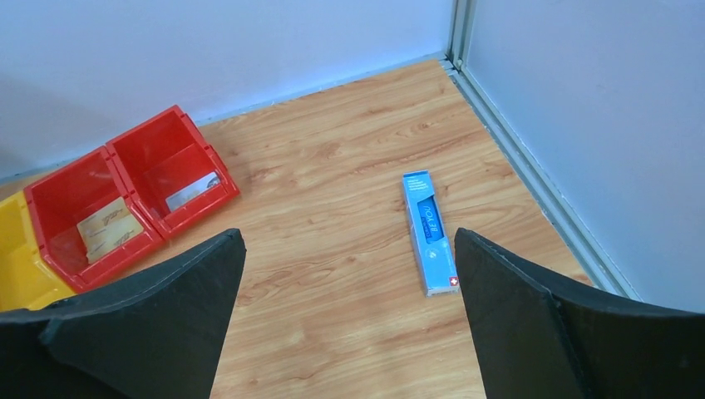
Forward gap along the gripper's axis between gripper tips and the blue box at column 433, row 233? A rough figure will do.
0.17 m
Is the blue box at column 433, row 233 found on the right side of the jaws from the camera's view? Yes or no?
yes
